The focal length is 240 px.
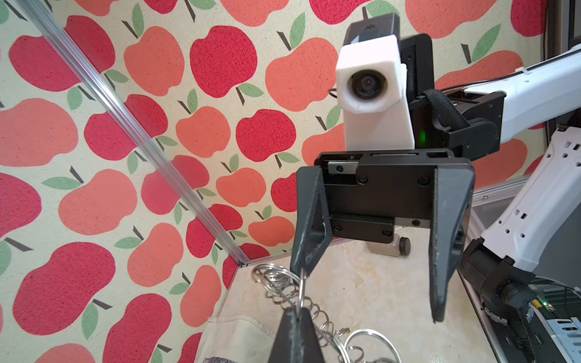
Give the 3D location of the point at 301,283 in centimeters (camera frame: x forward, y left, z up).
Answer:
(13.6, -0.6, -5.5)

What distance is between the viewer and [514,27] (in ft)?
1.525

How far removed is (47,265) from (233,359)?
1.467 feet

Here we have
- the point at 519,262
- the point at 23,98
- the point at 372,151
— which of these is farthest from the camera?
the point at 23,98

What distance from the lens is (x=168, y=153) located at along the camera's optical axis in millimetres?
801

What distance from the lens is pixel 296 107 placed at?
0.629m

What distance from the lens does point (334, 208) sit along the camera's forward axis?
0.667ft

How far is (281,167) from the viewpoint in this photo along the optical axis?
73.6 centimetres

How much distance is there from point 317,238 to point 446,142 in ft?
0.504

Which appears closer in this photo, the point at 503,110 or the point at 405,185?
the point at 405,185

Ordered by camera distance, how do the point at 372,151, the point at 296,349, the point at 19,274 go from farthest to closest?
the point at 19,274
the point at 372,151
the point at 296,349

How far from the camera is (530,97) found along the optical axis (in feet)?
0.834

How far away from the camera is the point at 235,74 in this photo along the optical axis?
0.617 metres

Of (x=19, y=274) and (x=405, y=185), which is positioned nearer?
(x=405, y=185)

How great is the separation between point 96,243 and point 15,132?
286mm

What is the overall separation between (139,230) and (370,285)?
66.3 cm

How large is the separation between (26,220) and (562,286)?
105.6 centimetres

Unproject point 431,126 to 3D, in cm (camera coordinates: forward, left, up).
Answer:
(23.2, -14.0, 5.1)

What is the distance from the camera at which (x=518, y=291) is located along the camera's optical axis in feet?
1.127

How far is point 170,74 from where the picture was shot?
25.79 inches

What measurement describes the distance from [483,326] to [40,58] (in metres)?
1.143

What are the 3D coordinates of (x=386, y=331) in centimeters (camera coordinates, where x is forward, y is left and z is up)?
(50.0, -20.6, -30.1)

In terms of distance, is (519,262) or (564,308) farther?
(564,308)
